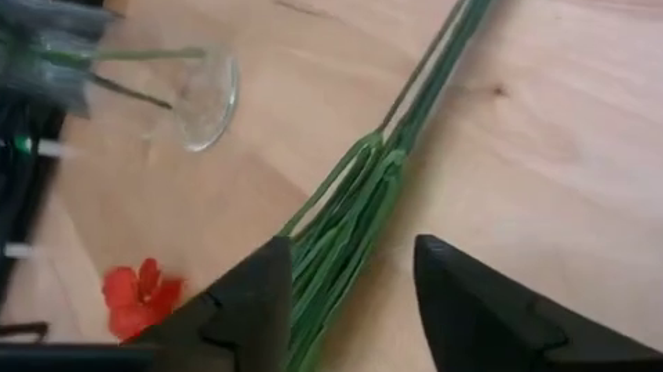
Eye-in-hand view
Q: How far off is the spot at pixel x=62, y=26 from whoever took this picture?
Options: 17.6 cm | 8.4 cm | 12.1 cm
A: 17.6 cm
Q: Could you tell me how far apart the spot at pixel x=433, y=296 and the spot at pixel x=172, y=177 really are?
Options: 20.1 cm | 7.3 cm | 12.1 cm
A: 20.1 cm
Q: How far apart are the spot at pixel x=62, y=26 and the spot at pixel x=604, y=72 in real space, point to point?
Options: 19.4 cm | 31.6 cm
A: 19.4 cm
